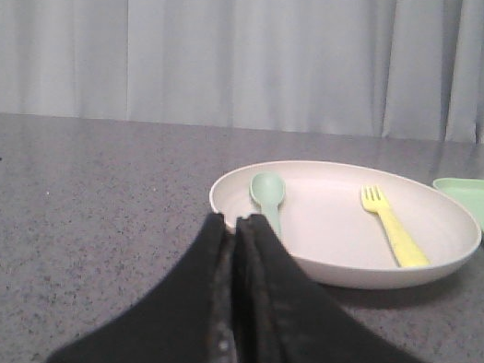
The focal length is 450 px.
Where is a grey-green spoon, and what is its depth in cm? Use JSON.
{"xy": [266, 185], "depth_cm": 45.6}
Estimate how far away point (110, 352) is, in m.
0.059
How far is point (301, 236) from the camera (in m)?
0.391
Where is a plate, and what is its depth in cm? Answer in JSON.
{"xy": [336, 240], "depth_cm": 38.8}
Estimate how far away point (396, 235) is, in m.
0.377
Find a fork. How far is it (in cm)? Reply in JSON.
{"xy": [408, 255], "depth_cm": 34.5}
